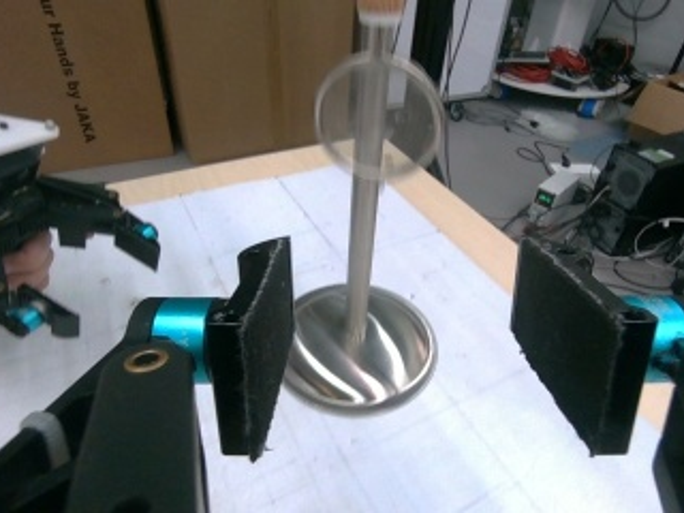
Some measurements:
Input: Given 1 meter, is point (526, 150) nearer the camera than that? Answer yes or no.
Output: no
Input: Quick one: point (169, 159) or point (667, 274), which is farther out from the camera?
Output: point (169, 159)
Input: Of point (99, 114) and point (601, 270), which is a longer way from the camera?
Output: point (99, 114)
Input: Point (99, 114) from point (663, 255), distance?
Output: 2.1 meters
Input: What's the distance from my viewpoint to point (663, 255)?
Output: 1.6 meters
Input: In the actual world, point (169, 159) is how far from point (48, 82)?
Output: 0.5 meters
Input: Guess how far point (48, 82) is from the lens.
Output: 1.6 meters
